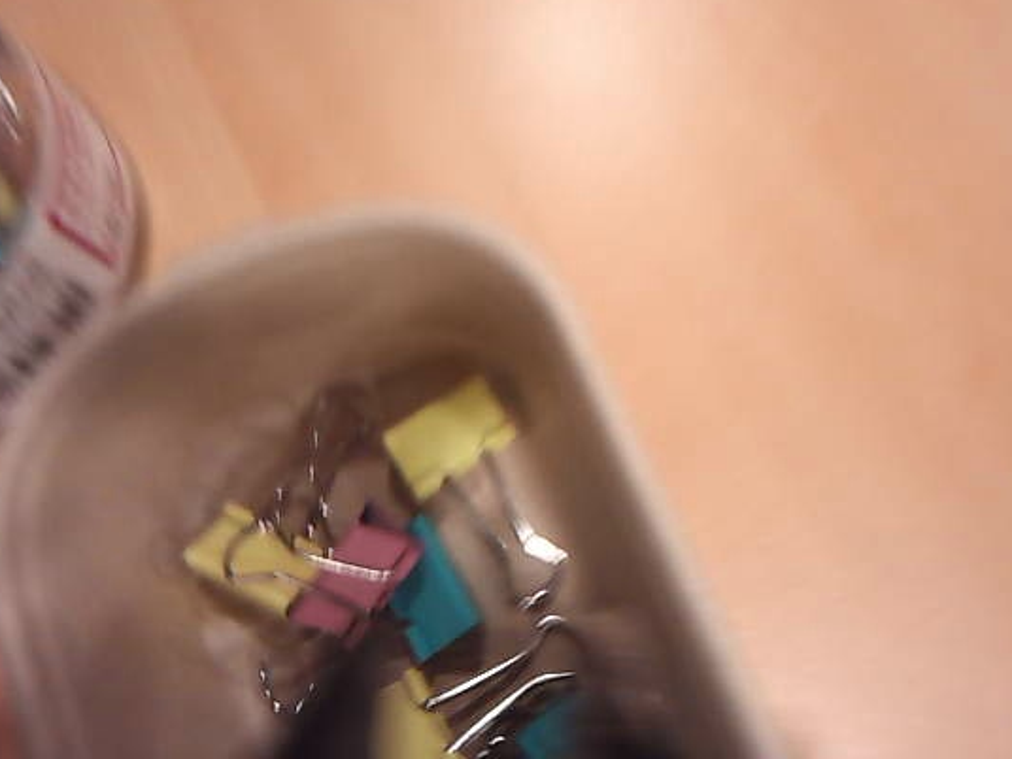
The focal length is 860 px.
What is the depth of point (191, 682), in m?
0.177
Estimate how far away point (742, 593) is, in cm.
19.2
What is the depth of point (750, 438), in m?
0.202
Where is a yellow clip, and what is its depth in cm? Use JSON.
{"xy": [442, 438], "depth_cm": 18.9}
